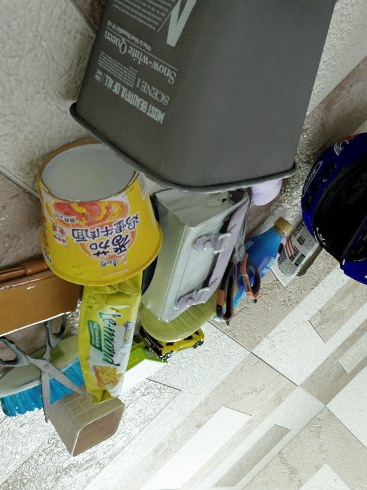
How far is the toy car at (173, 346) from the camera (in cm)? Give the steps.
Endpoints: (135, 339), (203, 342)
Physical span ≈ 12.1 cm
Span in the image = √((203 − 135)² + (342 − 339)²) = 68 px
Focal length ≈ 620 px
Depth = focal length × physical span ÷ span in the image = 620 × 12.1 ÷ 68 = 110.3 cm
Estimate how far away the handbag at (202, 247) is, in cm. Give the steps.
Endpoints: (169, 188), (169, 321)
Physical span ≈ 19.8 cm
Span in the image = 321 − 188 = 133 px
Depth = focal length × physical span ÷ span in the image = 620 × 19.8 ÷ 133 = 92.3 cm
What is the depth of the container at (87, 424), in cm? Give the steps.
Endpoints: (59, 436), (121, 400)
Physical span ≈ 11.4 cm
Span in the image = √((121 − 59)² + (436 − 400)²) = 72 px
Depth = focal length × physical span ÷ span in the image = 620 × 11.4 ÷ 72 = 98.2 cm
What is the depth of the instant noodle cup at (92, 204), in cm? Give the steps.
Endpoints: (94, 139), (94, 285)
Physical span ≈ 16.0 cm
Span in the image = 285 − 139 = 146 px
Depth = focal length × physical span ÷ span in the image = 620 × 16.0 ÷ 146 = 67.9 cm
